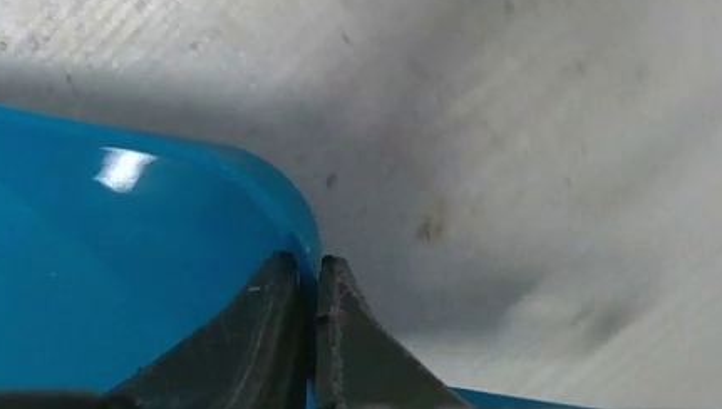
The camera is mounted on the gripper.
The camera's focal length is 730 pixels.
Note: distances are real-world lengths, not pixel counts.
Now find how far point (347,352) is from point (347,32). Round it.
Around 8 centimetres

Say which is more distant from the camera: point (347,352) or point (314,20).
Point (314,20)

What's the distance to point (402,173) from the camera position? Round it.
Around 16 centimetres

I want to know how far point (314,20) is from point (685,176). Round it.
Around 9 centimetres

From the camera, how far is point (92,17)? Round it.
Around 15 centimetres

